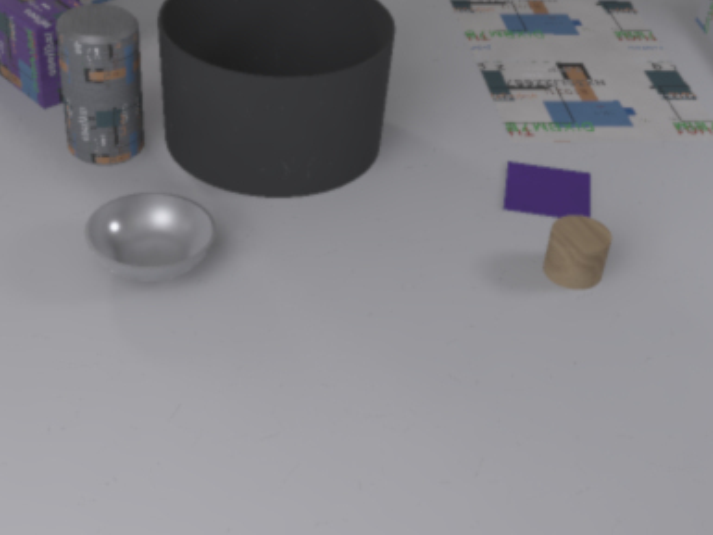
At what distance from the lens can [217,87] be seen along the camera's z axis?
3.067 feet

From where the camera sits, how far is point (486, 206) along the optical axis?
1005 mm

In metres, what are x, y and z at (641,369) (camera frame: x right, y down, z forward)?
(0.207, 0.074, 0.855)

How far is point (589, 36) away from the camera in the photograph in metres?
1.272

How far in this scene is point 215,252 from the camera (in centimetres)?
92.7

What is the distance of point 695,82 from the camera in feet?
3.962

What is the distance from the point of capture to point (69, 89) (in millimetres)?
970

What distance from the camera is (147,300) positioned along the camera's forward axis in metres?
0.875

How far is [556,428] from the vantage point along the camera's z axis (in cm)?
80.1

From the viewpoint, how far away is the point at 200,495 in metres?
0.732

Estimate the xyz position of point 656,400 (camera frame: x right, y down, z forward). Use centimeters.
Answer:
(21.1, 9.4, 83.0)

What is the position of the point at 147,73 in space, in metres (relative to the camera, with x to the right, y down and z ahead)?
(-0.202, -0.188, 1.141)
